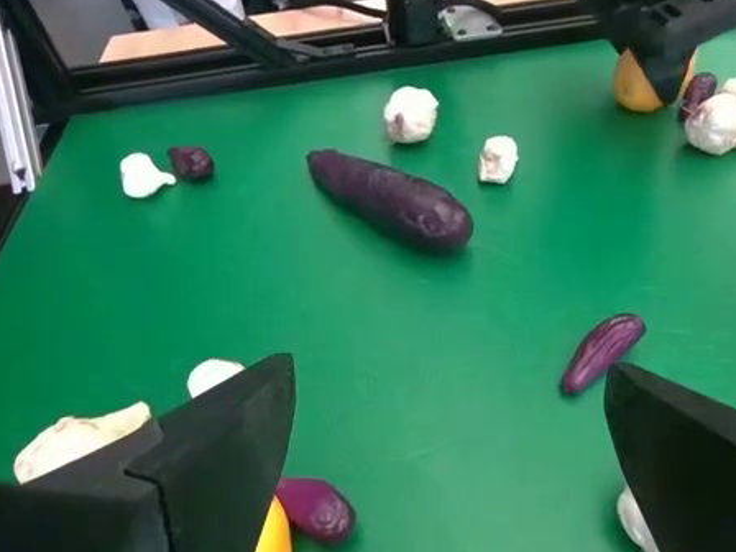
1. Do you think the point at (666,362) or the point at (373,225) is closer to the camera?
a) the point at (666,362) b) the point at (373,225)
a
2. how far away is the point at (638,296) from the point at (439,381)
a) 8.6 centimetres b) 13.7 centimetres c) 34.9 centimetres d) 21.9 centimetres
b
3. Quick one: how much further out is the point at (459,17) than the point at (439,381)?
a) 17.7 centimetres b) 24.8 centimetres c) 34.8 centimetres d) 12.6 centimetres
b
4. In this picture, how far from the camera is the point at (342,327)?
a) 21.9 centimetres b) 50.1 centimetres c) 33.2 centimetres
c
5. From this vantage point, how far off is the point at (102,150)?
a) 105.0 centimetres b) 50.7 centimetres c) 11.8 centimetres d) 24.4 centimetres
b
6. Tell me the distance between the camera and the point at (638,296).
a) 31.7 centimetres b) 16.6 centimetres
a
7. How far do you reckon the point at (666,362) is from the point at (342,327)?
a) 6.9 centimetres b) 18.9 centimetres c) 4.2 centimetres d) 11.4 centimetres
b
